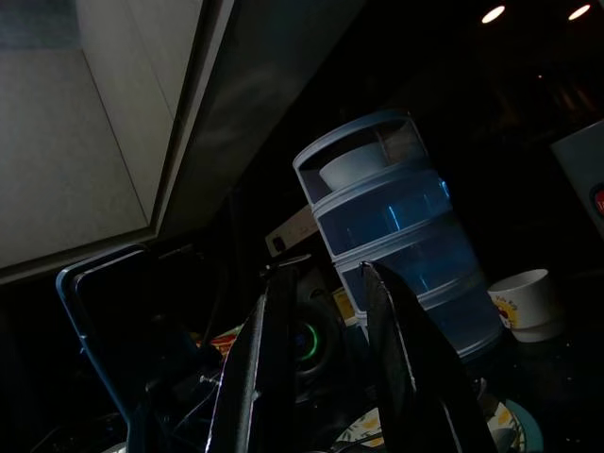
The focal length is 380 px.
From this vantage point, how far off is the cup at (x=525, y=301)? No need to be exact.
Answer:
Roughly 505 mm.
Work out whether the surface at (x=268, y=311) or the surface at (x=84, y=99) is the more distant one.
Answer:
The surface at (x=84, y=99).
Depth estimate for the surface at (x=247, y=147), please. No need to be exact.
Answer:
Roughly 1006 mm.
Compute the depth of the surface at (x=15, y=196) in camera coordinates. No need to be exact.
Answer:
Roughly 1130 mm.
What's nearer the camera in this picture, the surface at (x=112, y=231) or the surface at (x=92, y=325)?
Answer:
The surface at (x=92, y=325).
Quick check: how far is the surface at (x=268, y=311) from the cup at (x=525, y=301)? No need to be exact.
Answer:
Roughly 535 mm.
Can you tell how far the surface at (x=229, y=38) is from the camera? No need to be exact.
Answer:
Roughly 565 mm.
How far is the surface at (x=84, y=99) from the surface at (x=112, y=231)? No need to be exact.
Answer:
Roughly 447 mm.
